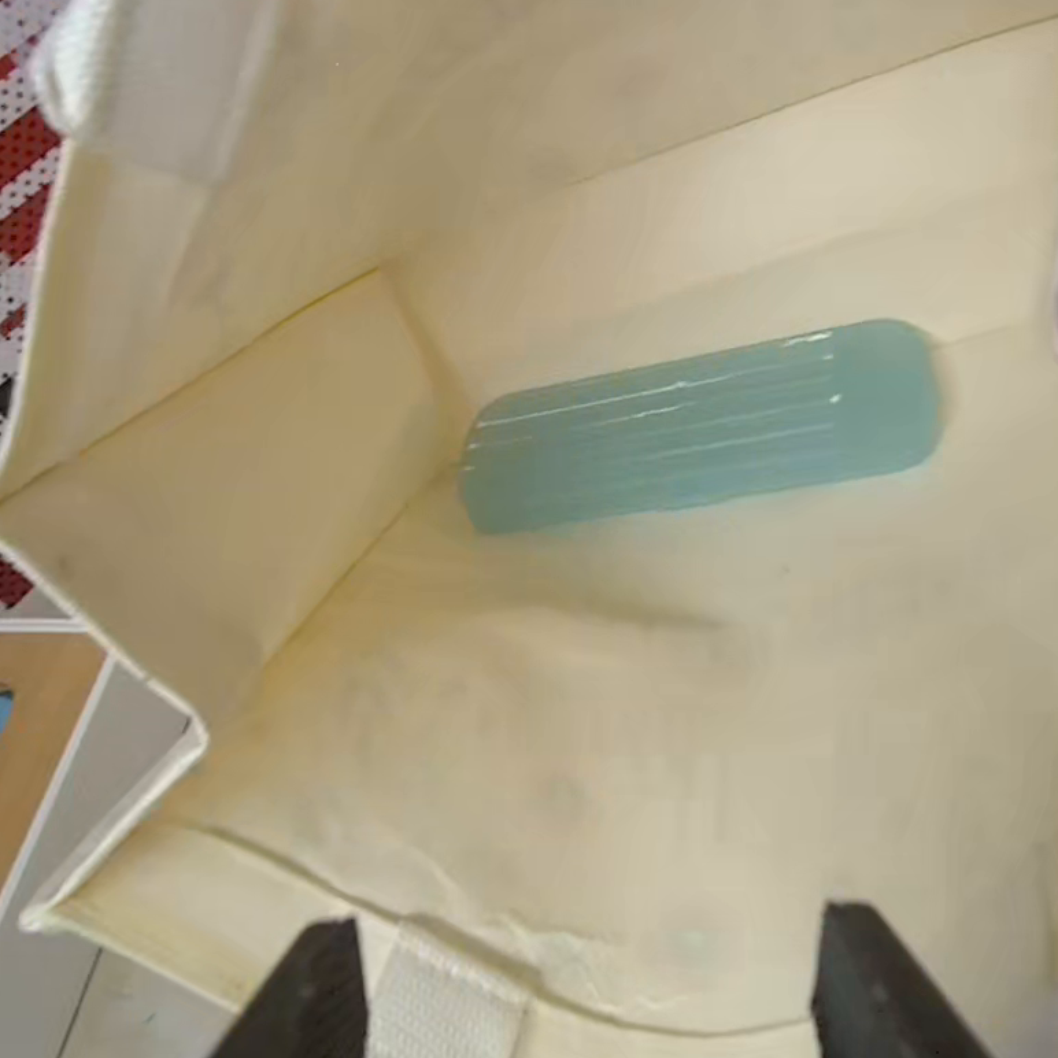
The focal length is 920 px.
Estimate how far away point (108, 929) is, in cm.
21.6
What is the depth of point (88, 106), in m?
0.152
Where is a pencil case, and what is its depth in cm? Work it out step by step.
Location: (699, 422)
Opposite edges: (686, 358), (712, 506)
Apparent size = sqrt((712 - 686)^2 + (506 - 358)^2) = 150 px
Real size: about 5.5 cm
Distance = focal length * real size / apparent size = 920 * 5.5 / 150 = 33.7 cm
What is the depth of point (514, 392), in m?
0.373
